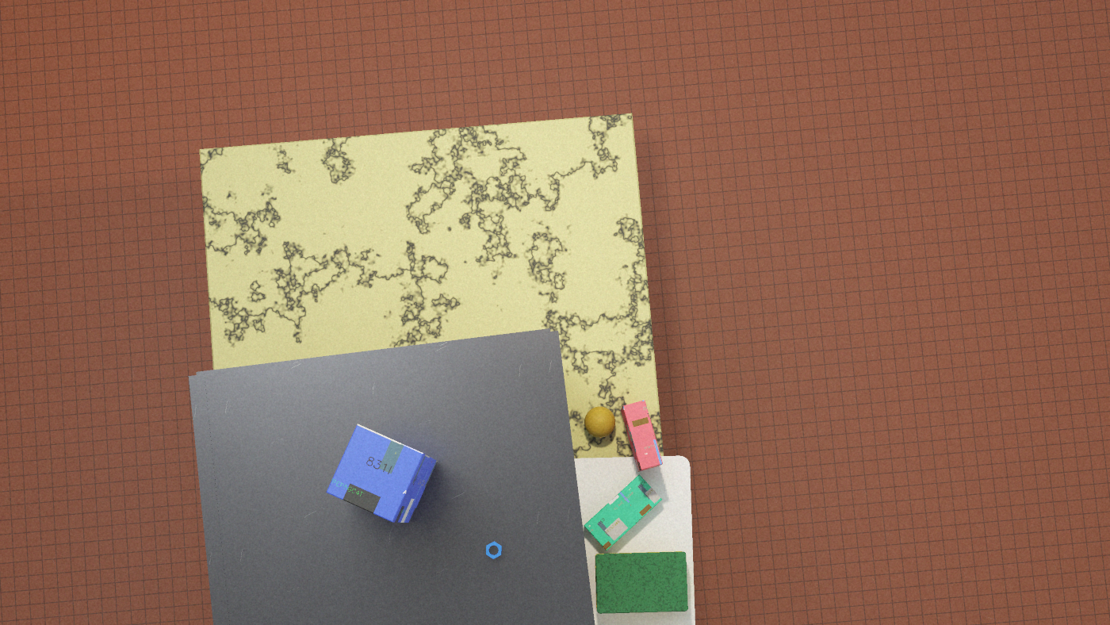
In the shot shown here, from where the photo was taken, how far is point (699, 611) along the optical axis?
123.39 inches

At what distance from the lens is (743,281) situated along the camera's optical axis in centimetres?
320.2

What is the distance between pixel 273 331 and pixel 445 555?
55.4 centimetres

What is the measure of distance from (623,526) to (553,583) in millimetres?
399

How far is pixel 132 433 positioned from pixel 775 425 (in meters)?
1.127

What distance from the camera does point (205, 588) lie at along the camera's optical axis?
3139 mm

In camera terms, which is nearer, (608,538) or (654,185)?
(608,538)

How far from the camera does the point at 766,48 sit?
3252 mm

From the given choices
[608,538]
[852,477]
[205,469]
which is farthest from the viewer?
[852,477]

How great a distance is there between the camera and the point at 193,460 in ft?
10.385

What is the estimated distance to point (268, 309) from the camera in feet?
7.702

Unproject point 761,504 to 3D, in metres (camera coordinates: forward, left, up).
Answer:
(3.156, -0.361, -0.334)

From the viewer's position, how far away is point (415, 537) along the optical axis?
6.266ft

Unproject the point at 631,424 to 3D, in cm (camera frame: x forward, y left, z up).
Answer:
(225.3, -9.5, -14.0)

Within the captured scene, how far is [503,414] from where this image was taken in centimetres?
192.5

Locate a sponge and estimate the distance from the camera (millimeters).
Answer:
(641, 582), 2270 millimeters

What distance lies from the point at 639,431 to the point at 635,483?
84 mm

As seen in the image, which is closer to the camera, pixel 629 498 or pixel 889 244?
pixel 629 498
